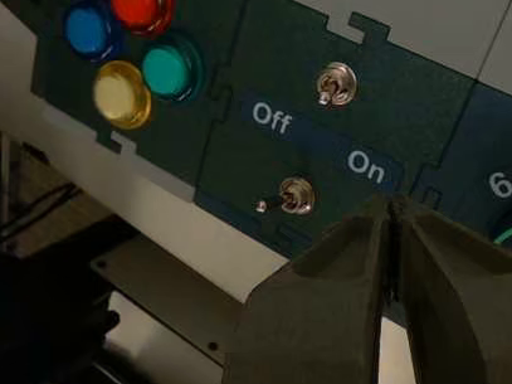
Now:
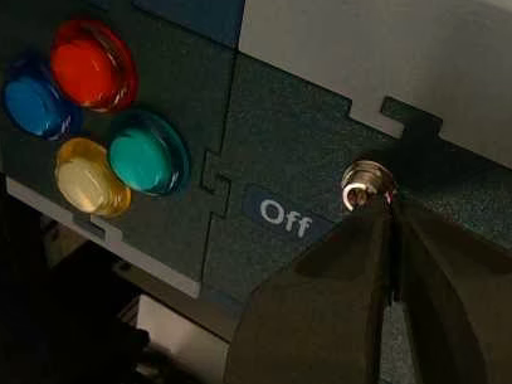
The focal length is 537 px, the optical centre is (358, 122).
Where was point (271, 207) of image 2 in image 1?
[261, 109]
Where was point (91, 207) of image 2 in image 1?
[117, 115]
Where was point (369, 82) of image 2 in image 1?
[342, 2]
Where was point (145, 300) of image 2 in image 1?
[116, 295]
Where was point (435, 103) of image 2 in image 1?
[385, 17]
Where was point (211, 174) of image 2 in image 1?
[219, 84]
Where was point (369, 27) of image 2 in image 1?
out of view
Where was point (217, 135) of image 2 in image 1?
[227, 50]
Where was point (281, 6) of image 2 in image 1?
out of view
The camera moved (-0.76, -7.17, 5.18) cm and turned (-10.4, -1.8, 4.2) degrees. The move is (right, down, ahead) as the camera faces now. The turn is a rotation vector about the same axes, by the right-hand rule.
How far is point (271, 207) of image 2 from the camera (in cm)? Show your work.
In image 1: (261, 109)
Lens distortion: small
With the camera's turn undone = (261, 109) rotated by (10.4, 1.8, -4.2) degrees = (272, 17)
Shift in y = 17 - 207 = -190 px
Pixels from centre = 17 - 122 = -105 px
Depth = (focal length * move down - pixels from centre * move ahead) / shift = (537 * (-7.17) - (-105) * 5.18) / (-190) = (-3850.29 - (-543.9)) / (-190) = -3306.39 / (-190) = 17.4 cm
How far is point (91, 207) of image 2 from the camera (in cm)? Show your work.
In image 1: (117, 115)
Lens distortion: small
With the camera's turn undone = (117, 115) rotated by (10.4, 1.8, -4.2) degrees = (130, 34)
Shift in y = 34 - 207 = -173 px
Pixels from centre = 34 - 122 = -88 px
Depth = (focal length * move down - pixels from centre * move ahead) / shift = (537 * (-7.17) - (-88) * 5.18) / (-173) = (-3850.29 - (-455.84)) / (-173) = -3394.45 / (-173) = 19.6 cm
